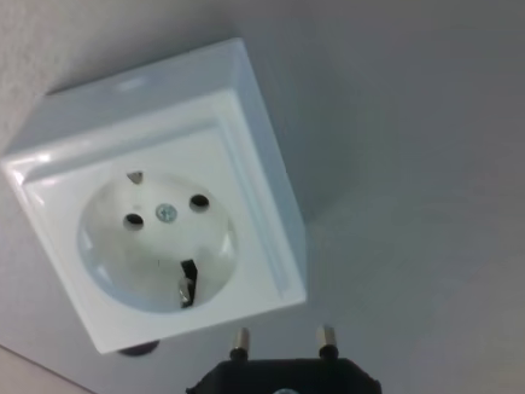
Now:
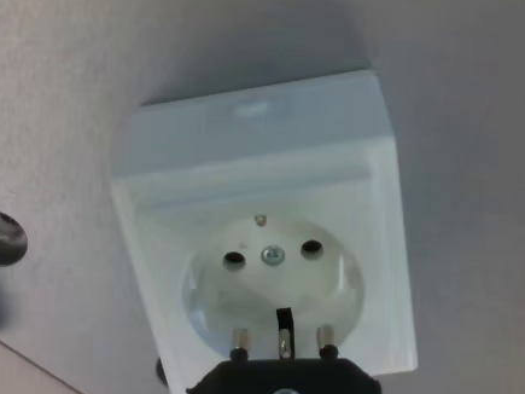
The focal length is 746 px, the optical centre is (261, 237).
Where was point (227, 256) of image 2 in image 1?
[127, 219]
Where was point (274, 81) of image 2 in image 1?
[158, 59]
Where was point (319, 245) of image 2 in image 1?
[205, 199]
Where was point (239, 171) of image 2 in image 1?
[106, 136]
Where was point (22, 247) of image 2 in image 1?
out of view
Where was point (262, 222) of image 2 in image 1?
[138, 180]
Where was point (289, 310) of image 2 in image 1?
[191, 261]
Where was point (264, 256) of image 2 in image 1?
[159, 215]
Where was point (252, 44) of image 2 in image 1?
[132, 27]
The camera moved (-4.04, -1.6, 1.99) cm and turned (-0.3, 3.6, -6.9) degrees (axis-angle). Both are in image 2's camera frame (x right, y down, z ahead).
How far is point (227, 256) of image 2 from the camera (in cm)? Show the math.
Match in image 1: (127, 219)
Lens distortion: small
With the camera's turn undone = (127, 219) rotated by (0.3, -3.6, 6.9) degrees = (82, 196)
Parallax in x = 82 - 227 = -145 px
Pixels from centre = 82 - 261 = -179 px
Depth = (focal length * move right - pixels from centre * move ahead) / parallax = (746 * (-4.04) - (-179) * 1.99) / (-145) = (-3013.84 - (-356.21)) / (-145) = -2657.63 / (-145) = 18.3 cm
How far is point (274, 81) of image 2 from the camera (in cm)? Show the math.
Match in image 1: (158, 59)
Lens distortion: small
With the camera's turn undone = (158, 59) rotated by (0.3, -3.6, 6.9) degrees = (132, 39)
Parallax in x = 132 - 274 = -142 px
Pixels from centre = 132 - 261 = -129 px
Depth = (focal length * move right - pixels from centre * move ahead) / parallax = (746 * (-4.04) - (-129) * 1.99) / (-142) = (-3013.84 - (-256.71)) / (-142) = -2757.13 / (-142) = 19.4 cm
